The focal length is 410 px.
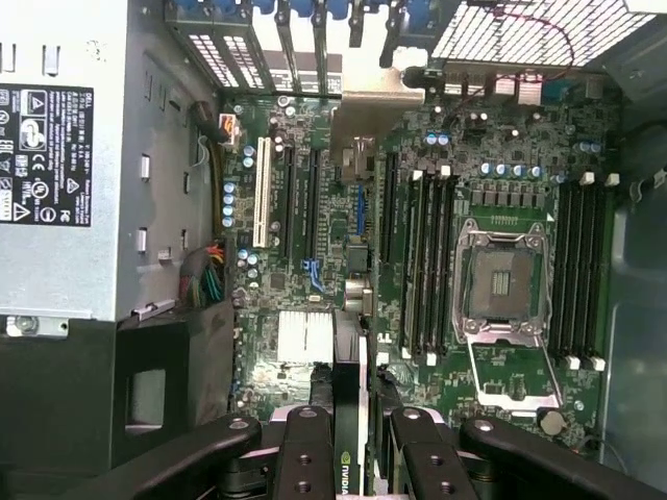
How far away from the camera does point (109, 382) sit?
0.624ft

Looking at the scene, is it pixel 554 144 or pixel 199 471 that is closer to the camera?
pixel 199 471

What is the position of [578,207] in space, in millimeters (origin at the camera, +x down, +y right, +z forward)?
(-38, 200, 330)

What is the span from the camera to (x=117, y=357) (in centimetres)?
19.1

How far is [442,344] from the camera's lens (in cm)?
33.4

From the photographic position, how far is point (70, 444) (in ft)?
0.625

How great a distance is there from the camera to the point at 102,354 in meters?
0.190

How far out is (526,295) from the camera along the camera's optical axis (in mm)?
335

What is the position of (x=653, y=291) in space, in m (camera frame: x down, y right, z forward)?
(0.026, 0.232, 0.292)

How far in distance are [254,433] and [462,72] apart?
306mm

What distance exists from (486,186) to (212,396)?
0.261 metres

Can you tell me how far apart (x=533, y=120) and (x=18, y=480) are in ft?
1.318

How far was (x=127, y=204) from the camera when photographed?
19.9 cm

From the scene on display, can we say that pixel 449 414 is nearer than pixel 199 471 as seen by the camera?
No

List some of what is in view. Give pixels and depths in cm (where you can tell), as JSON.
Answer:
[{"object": "gpu", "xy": [344, 474]}, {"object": "motherboard", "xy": [344, 208], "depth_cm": 33.4}]

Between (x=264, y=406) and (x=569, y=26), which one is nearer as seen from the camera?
(x=569, y=26)

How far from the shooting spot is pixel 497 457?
9.2 cm

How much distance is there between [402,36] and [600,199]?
219mm
